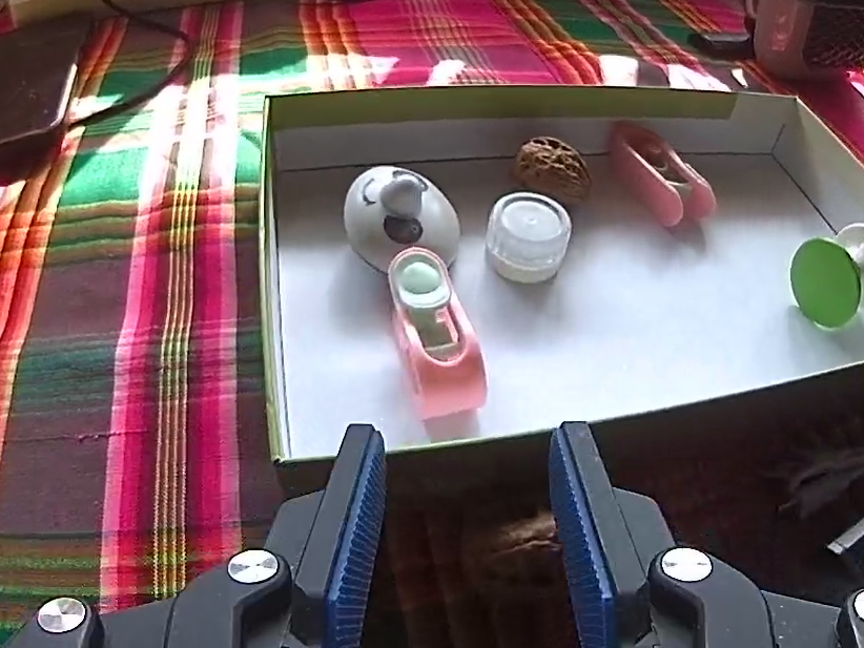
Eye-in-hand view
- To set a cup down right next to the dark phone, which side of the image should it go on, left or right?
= left
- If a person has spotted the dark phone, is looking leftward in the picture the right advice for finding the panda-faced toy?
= no
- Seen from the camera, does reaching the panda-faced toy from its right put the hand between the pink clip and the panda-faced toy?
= yes
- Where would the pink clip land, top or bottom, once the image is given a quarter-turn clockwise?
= bottom
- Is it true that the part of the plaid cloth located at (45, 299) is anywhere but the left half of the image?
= no
